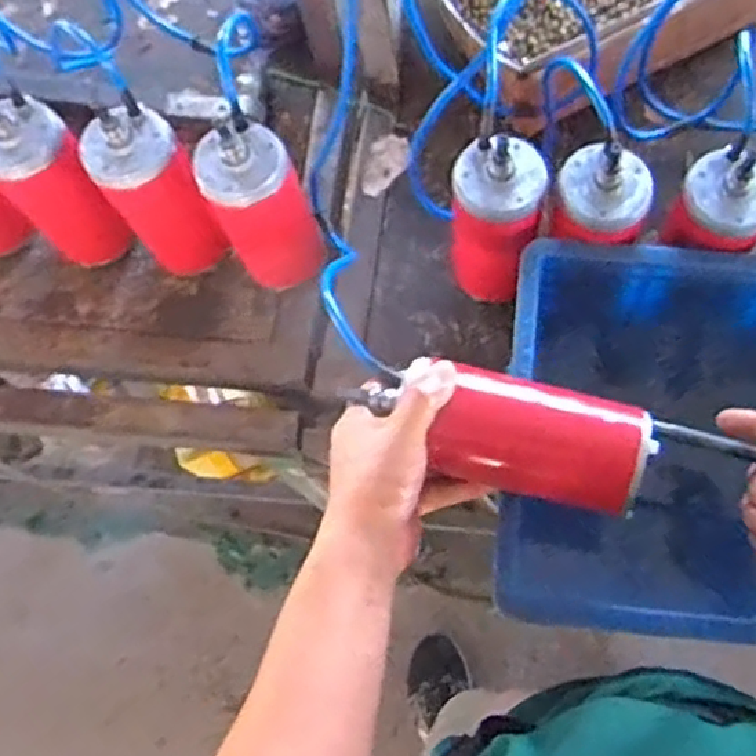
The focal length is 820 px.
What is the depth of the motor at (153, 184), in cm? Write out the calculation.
Opposite edges: (98, 111), (217, 263)
Physical size ≈ 17.6 cm
Size in the image = √((217 − 98)² + (263 − 111)²) = 193 px
Distance from the camera = focal length × physical size ÷ size in the image = 820 × 17.6 ÷ 193 = 74.8 cm
